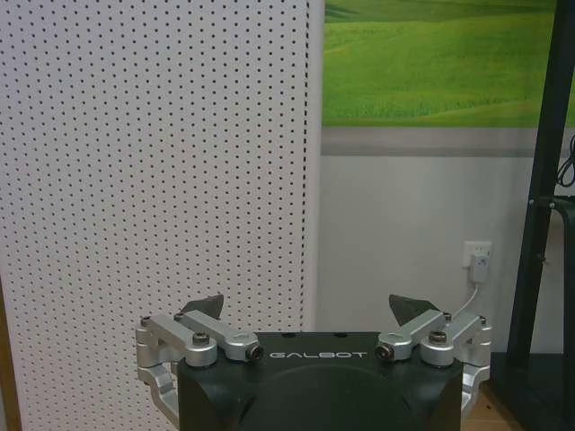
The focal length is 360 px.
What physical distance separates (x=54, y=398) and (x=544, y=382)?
1.192m

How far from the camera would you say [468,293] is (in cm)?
112.1

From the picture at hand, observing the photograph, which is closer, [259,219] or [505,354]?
[259,219]

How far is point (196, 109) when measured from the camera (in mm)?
540

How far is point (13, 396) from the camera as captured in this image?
27.91 inches

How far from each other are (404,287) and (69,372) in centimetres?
91.6

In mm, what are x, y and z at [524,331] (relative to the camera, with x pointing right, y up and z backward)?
(671, -312, -993)

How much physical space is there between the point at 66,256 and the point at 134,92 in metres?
0.296

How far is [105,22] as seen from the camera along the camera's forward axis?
0.521 m

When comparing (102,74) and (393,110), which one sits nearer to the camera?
(102,74)

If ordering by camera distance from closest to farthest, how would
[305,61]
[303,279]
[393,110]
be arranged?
[305,61] → [303,279] → [393,110]

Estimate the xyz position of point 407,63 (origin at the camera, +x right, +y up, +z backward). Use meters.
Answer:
(0.341, 0.452, -1.000)

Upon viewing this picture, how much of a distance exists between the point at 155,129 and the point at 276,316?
36.0 centimetres

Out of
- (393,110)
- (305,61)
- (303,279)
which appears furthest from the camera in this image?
(393,110)

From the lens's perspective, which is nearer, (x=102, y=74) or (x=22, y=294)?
(x=102, y=74)

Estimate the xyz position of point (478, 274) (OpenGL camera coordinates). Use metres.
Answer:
(0.583, -0.161, -1.074)

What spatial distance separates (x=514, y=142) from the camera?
1.026m

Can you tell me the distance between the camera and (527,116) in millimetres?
1011

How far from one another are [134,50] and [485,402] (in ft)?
3.995

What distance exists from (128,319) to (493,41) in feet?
3.761

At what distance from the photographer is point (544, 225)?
3.036ft

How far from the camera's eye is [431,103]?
40.05 inches

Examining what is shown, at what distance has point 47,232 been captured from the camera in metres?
0.585
